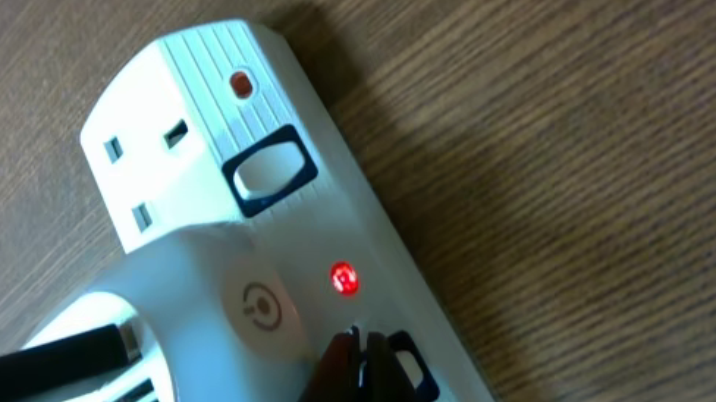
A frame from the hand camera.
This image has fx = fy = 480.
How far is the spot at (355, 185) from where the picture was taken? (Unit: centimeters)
11.6 cm

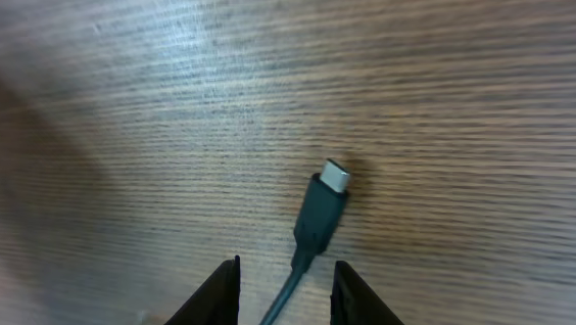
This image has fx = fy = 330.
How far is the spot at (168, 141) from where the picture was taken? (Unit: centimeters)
11.8 cm

